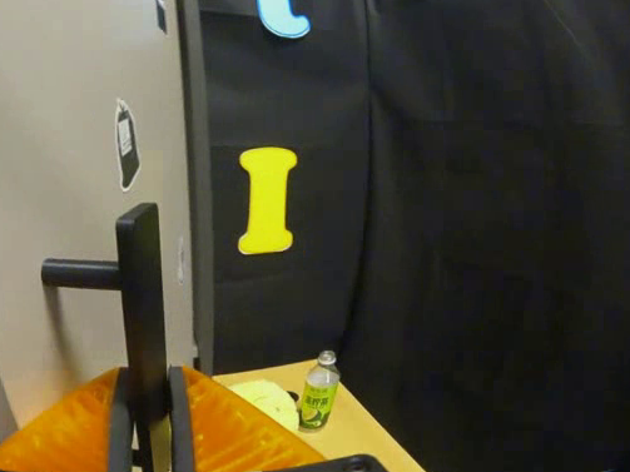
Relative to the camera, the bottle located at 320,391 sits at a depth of 653 millimeters.
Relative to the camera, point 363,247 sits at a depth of 1174 millimeters.
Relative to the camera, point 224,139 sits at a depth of 896 millimeters.
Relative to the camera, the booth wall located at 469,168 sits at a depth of 903 millimeters.
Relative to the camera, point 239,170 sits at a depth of 933 millimeters.
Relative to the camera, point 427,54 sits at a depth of 929 millimeters.
